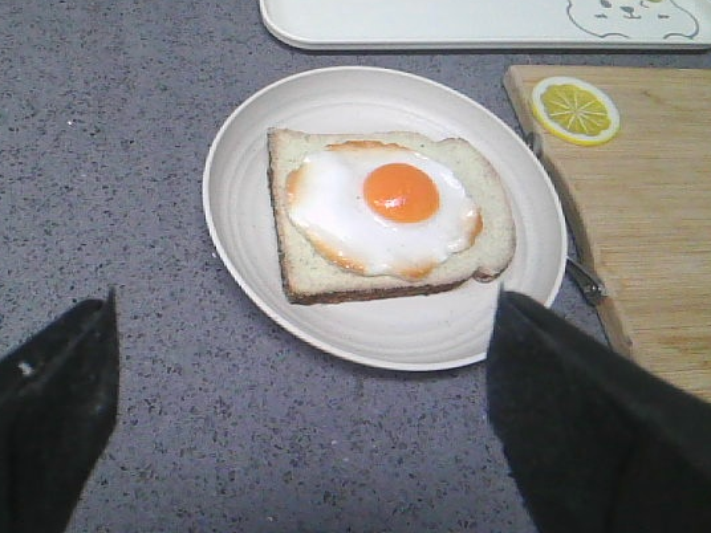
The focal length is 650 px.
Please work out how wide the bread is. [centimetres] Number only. 13.3
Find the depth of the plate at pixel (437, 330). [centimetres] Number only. 33.2
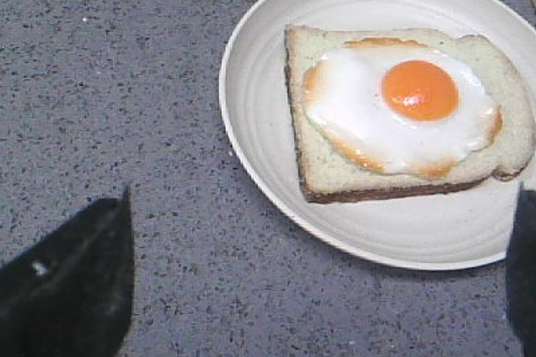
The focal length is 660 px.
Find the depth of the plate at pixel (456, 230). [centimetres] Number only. 33.2
